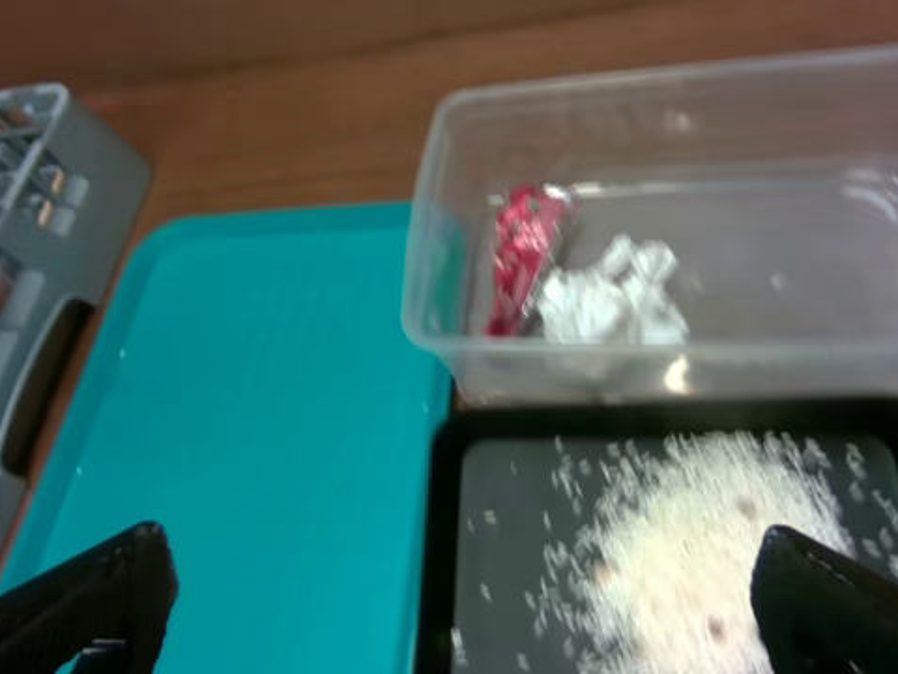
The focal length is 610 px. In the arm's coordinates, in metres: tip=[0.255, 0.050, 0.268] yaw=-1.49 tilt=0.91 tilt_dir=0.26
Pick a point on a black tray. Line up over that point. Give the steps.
Black tray: at (887, 420)
Going straight down, the gripper lands at: (569, 613)
Offset right in the picture ≈ 0.177 m
Offset up in the picture ≈ 0.094 m
Picture right, in the arm's axes = (cos(yaw), sin(yaw)) = (cos(-1.49), sin(-1.49)) = (0.081, -0.997)
Picture up, in the arm's axes = (-sin(yaw), cos(yaw)) = (0.997, 0.081)
Move = offset right * picture right + offset up * picture up = 0.177 * (0.081, -0.997) + 0.094 * (0.997, 0.081) = (0.108, -0.169) m
New position = tip + move = (0.255, 0.050) + (0.108, -0.169) = (0.363, -0.119) m
Length of the move = sqrt(0.108^2 + (-0.169)^2) = 0.201 m
Lined up already (within 0.02 m)? 0.201 >= 0.02, so no
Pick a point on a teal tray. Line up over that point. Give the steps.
Teal tray: at (260, 405)
Going straight down, the gripper lands at: (569, 613)
Offset right in the picture ≈ -0.216 m
Offset up in the picture ≈ 0.140 m
Picture right, in the arm's axes = (cos(yaw), sin(yaw)) = (cos(-1.49), sin(-1.49)) = (0.081, -0.997)
Picture up, in the arm's axes = (-sin(yaw), cos(yaw)) = (0.997, 0.081)
Move = offset right * picture right + offset up * picture up = -0.216 * (0.081, -0.997) + 0.140 * (0.997, 0.081) = (0.122, 0.227) m
New position = tip + move = (0.255, 0.050) + (0.122, 0.227) = (0.377, 0.277) m
Length of the move = sqrt(0.122^2 + 0.227^2) = 0.258 m
Lined up already (within 0.02 m)? 0.258 >= 0.02, so no
